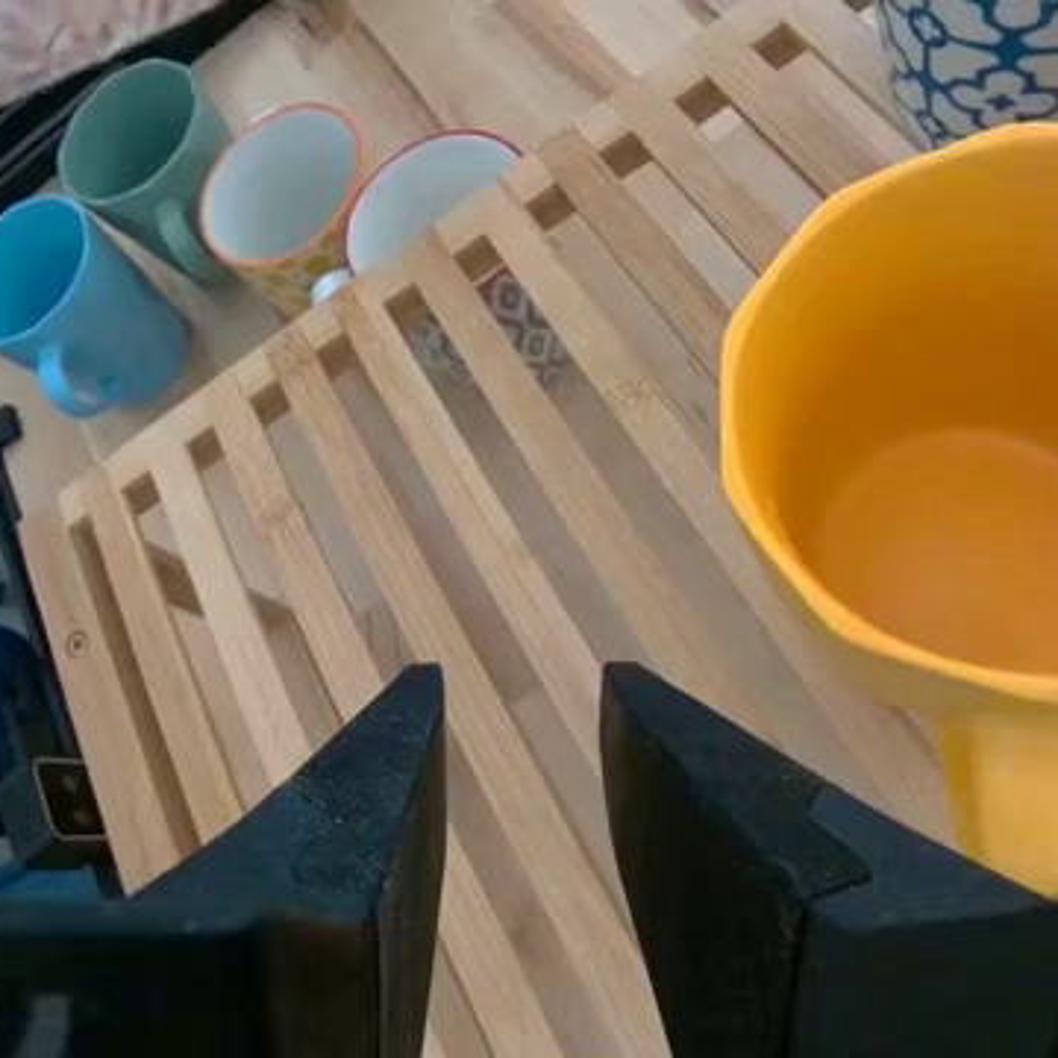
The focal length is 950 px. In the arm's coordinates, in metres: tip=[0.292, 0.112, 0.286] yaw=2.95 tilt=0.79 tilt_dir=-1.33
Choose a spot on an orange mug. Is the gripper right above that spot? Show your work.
Orange mug: pixel (1009, 468)
Going straight down, the gripper lands at: (707, 790)
Error right in the image: about 0.073 m
Error up in the image: about 0.066 m
Image right, in the arm's axes = (cos(yaw), sin(yaw)) = (cos(2.95), sin(2.95)) = (-0.982, 0.190)
Image up, in the arm's axes = (-sin(yaw), cos(yaw)) = (-0.190, -0.982)
Move = error right * image right + error up * image up = 0.073 * (-0.982, 0.190) + 0.066 * (-0.190, -0.982) = (-0.084, -0.051) m
New position = tip + move = (0.292, 0.112) + (-0.084, -0.051) = (0.208, 0.061) m
Distance to move = sqrt((-0.084)^2 + (-0.051)^2) = 0.098 m
Lined up (within 0.02 m)? 0.098 >= 0.02, so no
